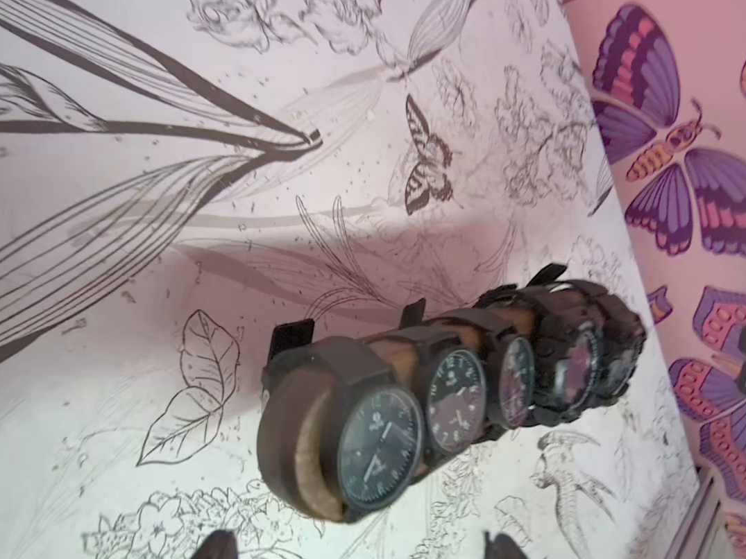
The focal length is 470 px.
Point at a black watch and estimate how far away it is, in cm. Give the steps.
Pixel: (370, 449)
Opposite edges: (310, 344), (402, 492)
Size in pixels = sqrt((402 - 310)**2 + (492 - 344)**2) = 174 px
Actual size ~ 5.8 cm
Distance from the camera = focal length * actual size / size in pixels = 470 * 5.8 / 174 = 15.7 cm
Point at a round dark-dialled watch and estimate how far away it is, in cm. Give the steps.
Pixel: (509, 354)
Opposite edges: (467, 308), (529, 416)
Size in pixels = sqrt((529 - 467)**2 + (416 - 308)**2) = 125 px
Actual size ~ 5.5 cm
Distance from the camera = focal length * actual size / size in pixels = 470 * 5.5 / 125 = 20.7 cm
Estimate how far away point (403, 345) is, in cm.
18.0
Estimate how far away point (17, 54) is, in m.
0.189
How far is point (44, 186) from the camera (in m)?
0.187
